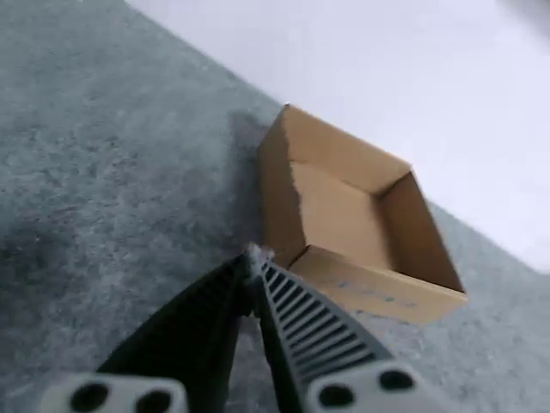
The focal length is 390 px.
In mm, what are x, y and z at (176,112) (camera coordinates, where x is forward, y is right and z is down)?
(316, -80, -77)

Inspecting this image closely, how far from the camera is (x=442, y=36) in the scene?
367 millimetres

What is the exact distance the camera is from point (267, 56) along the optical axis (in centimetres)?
40.0

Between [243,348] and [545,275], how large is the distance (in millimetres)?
512

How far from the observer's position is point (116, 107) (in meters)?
0.281

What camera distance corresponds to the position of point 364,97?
41.5 cm

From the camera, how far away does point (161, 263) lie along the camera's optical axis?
22.0cm

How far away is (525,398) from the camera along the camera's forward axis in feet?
1.109

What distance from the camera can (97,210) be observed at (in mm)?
219

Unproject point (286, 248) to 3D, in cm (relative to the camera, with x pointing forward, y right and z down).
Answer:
(24.3, 0.7, 2.6)

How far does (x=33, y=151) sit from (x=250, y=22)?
24.7 centimetres

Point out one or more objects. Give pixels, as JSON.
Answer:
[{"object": "cardboard box", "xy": [302, 218]}]

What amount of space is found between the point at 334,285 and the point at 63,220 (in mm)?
165

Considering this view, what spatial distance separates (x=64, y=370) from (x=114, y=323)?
0.029 metres

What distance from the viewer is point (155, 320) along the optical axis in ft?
0.321

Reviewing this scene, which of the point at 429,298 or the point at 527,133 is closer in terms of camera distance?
the point at 429,298

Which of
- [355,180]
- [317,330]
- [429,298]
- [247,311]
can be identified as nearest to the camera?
[317,330]

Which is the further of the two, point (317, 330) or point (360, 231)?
point (360, 231)
